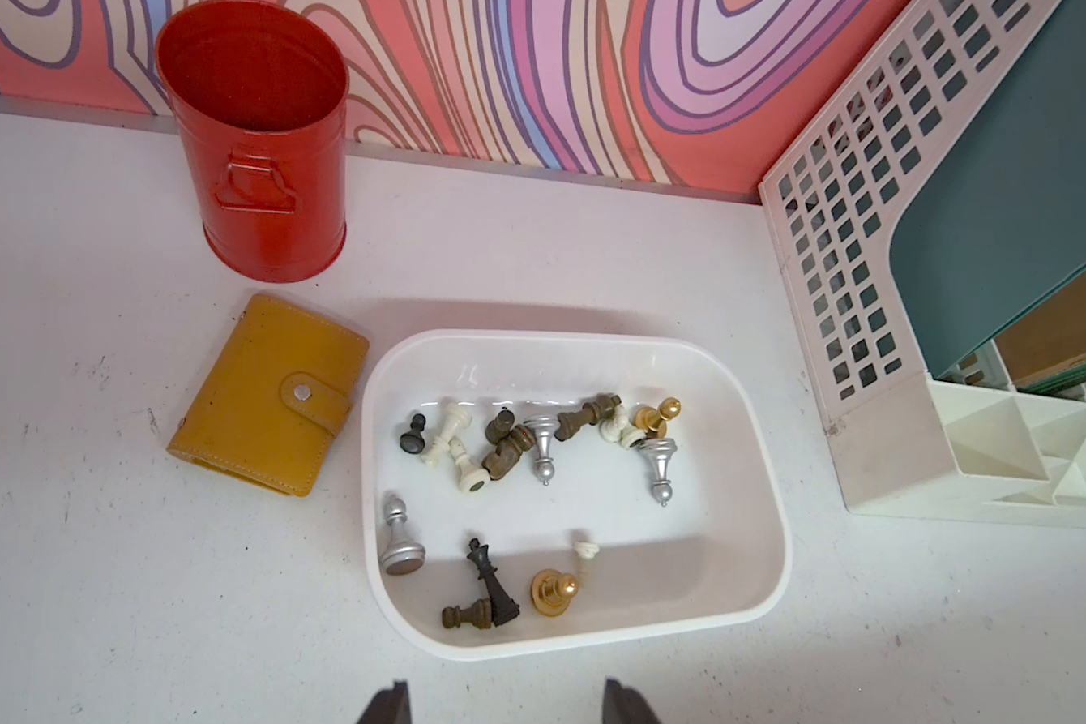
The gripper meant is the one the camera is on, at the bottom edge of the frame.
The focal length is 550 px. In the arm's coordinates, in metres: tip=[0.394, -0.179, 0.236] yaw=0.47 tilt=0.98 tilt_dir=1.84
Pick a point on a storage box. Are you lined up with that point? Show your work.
Storage box: at (614, 515)
Going straight down, the gripper lands at: (383, 716)
Error right in the picture ≈ 0.141 m
Error up in the picture ≈ 0.112 m
Picture right, in the arm's axes = (cos(yaw), sin(yaw)) = (cos(0.47), sin(0.47)) = (0.892, 0.453)
Picture up, in the arm's axes = (-sin(yaw), cos(yaw)) = (-0.453, 0.892)
Move = error right × picture right + error up × picture up = 0.141 × (0.892, 0.453) + 0.112 × (-0.453, 0.892) = (0.075, 0.164) m
New position = tip + move = (0.394, -0.179) + (0.075, 0.164) = (0.469, -0.015) m
Distance to move = √(0.075² + 0.164²) = 0.180 m
Lined up (within 0.02 m)? 0.180 ≥ 0.02, so no
